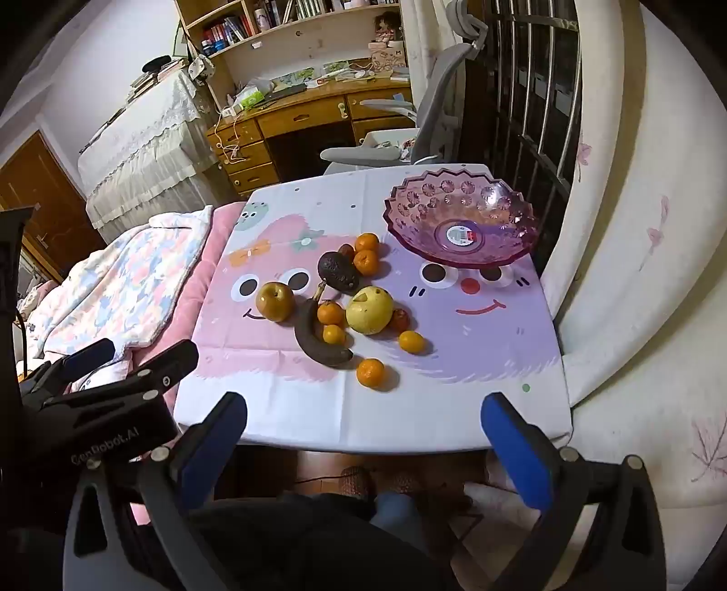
> Which one is closer up, the spot at pixel x=303, y=199 or the spot at pixel x=585, y=373? Answer in JSON.
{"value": "spot at pixel x=585, y=373"}
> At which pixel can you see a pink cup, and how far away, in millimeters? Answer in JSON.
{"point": null, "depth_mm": null}
> What distance separates the spot at pixel x=525, y=101 from the camera in millimeters? Answer in JSON.
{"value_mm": 493}
> At which pixel can you see a reddish fruit, and how far away, in millimeters? Answer in JSON.
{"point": [401, 319], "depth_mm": 396}
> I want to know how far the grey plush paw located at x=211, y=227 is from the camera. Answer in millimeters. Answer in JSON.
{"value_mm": null}
